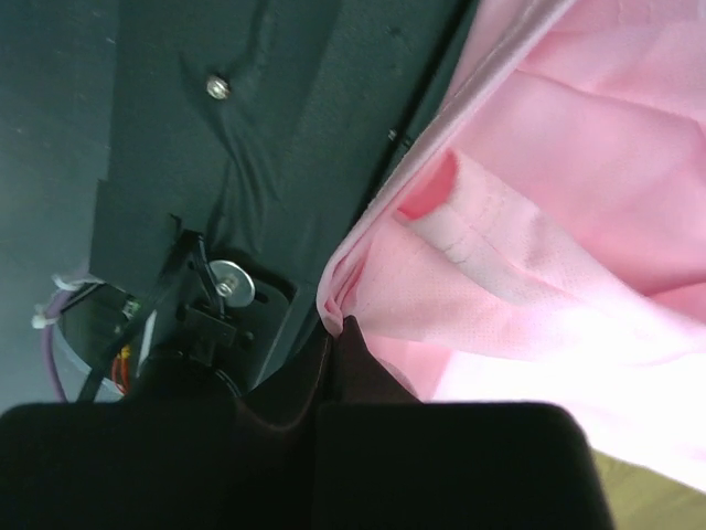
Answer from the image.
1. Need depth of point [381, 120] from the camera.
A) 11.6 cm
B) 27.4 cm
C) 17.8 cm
C)
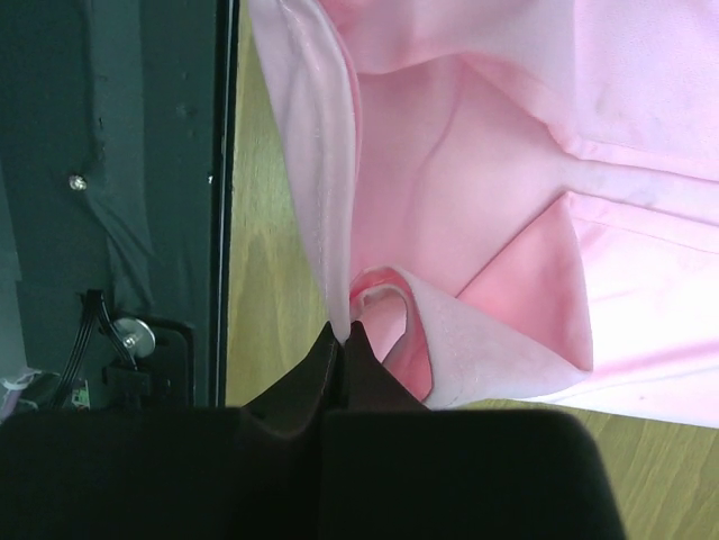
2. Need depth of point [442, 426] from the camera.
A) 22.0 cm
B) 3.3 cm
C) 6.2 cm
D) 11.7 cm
B)
